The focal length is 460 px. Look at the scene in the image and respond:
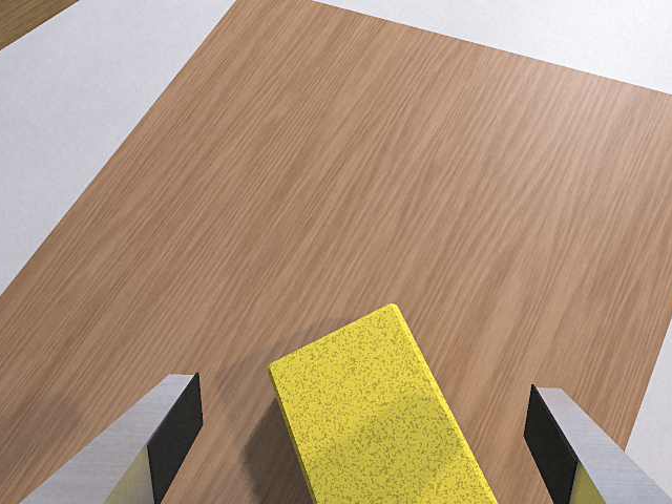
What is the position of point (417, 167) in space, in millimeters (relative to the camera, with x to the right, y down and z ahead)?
(41, -42, 230)

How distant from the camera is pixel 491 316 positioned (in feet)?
0.635

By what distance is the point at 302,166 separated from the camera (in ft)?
0.810

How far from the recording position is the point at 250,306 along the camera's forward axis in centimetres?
22.3

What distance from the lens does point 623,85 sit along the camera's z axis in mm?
221

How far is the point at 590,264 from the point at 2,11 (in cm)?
219.3

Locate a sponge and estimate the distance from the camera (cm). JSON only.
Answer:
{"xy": [374, 419], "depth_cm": 16.5}

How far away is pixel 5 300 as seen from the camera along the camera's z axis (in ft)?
0.847

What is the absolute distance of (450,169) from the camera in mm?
225

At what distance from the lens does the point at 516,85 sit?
0.235 m

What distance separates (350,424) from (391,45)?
0.681ft

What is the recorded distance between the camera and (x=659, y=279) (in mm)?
183

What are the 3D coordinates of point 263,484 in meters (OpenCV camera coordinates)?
(-0.029, 0.094, 0.191)

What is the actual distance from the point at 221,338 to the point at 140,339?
0.136 ft

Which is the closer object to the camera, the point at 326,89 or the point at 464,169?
the point at 464,169

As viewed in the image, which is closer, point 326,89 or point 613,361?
point 613,361

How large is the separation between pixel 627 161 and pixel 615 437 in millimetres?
122
